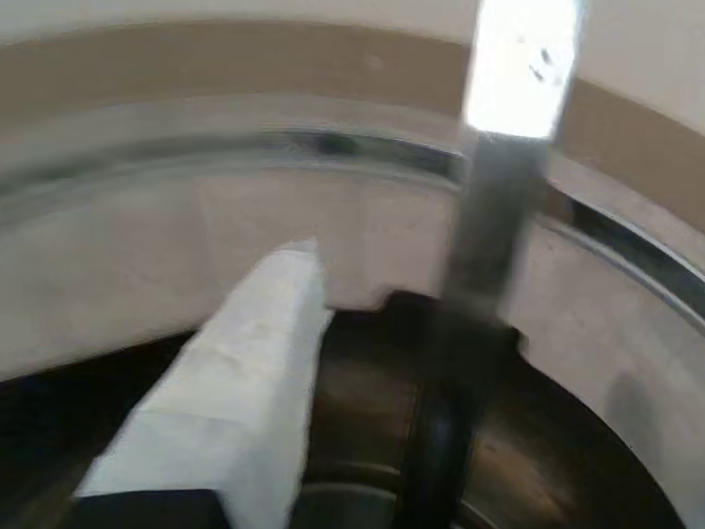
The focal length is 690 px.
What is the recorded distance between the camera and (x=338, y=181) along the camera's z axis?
172 mm

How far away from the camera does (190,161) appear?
0.557 ft

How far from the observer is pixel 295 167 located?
0.562 ft

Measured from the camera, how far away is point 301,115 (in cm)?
17.1

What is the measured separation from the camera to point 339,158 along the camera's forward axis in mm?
171

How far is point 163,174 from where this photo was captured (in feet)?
0.558

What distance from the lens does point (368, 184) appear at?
0.566 feet

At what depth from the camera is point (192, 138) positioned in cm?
16.8

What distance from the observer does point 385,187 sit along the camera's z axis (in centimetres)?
17.3
